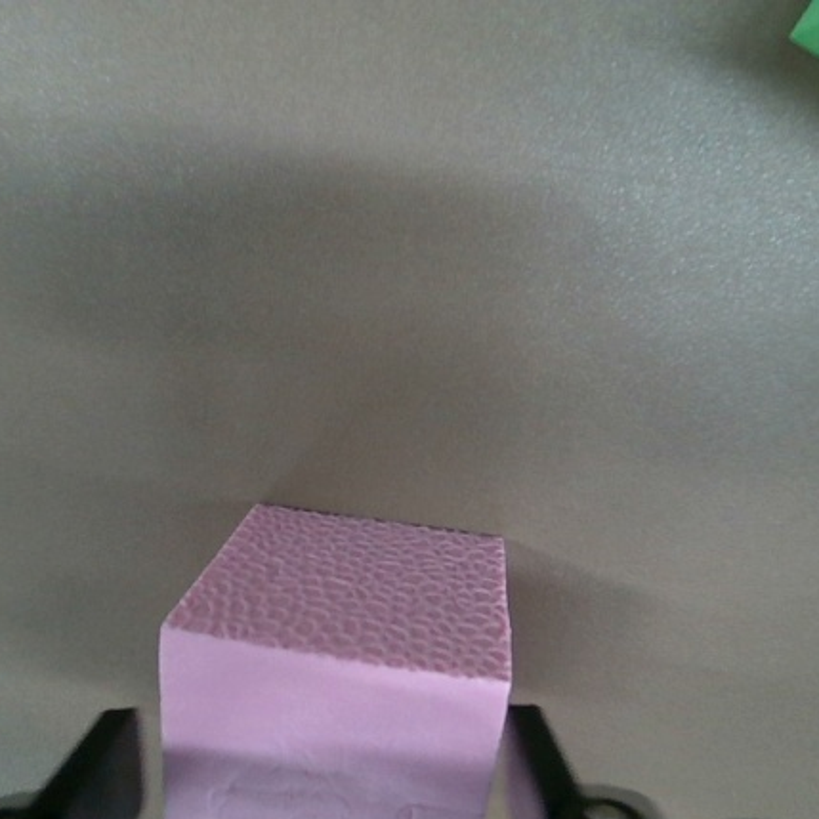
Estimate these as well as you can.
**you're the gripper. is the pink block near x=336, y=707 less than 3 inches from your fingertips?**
Yes

